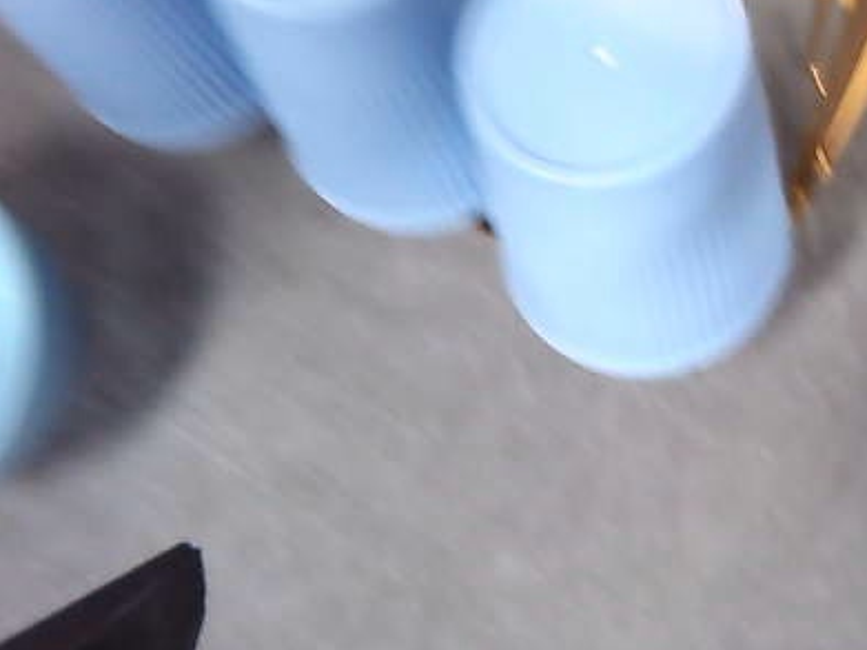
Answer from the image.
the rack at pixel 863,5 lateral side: right
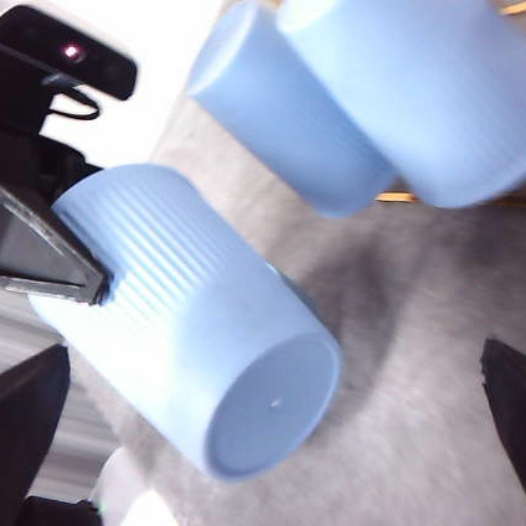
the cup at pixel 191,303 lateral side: left
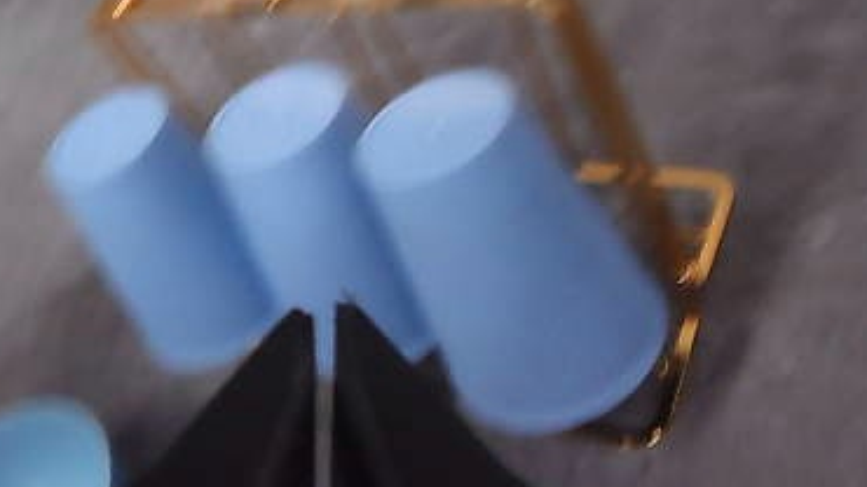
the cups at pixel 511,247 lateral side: right
